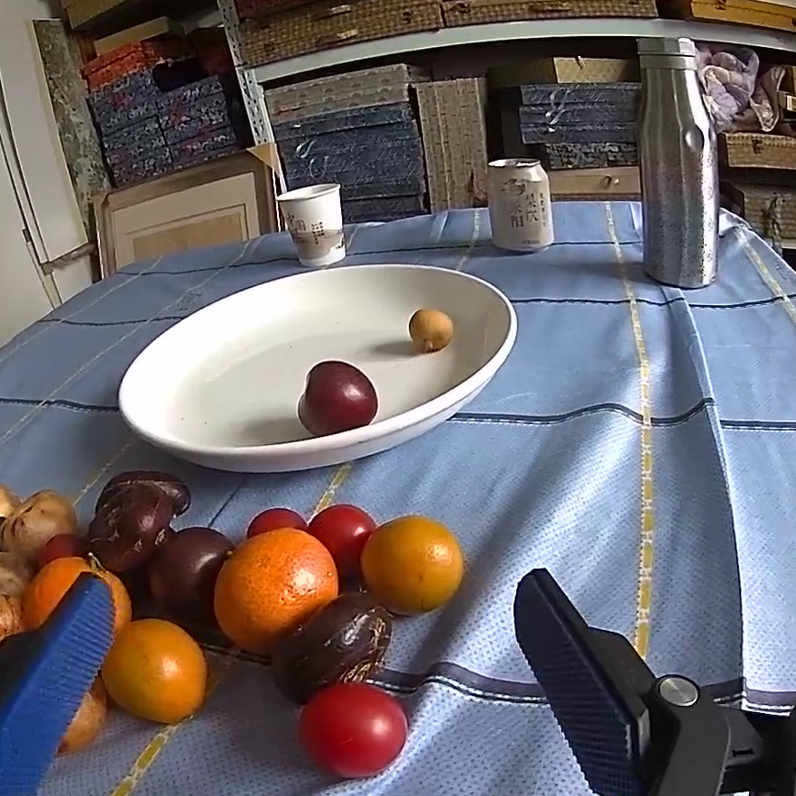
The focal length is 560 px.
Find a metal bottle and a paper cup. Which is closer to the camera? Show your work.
Metal bottle: at (678, 164), depth ≈ 33.5 cm
Paper cup: at (311, 224), depth ≈ 57.9 cm
Compare the depths: 33.5 < 57.9
Closer: metal bottle
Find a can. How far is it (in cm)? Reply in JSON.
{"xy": [521, 206], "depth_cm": 48.1}
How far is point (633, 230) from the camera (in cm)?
51.4
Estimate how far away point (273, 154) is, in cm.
135.3
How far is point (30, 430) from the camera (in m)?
0.418
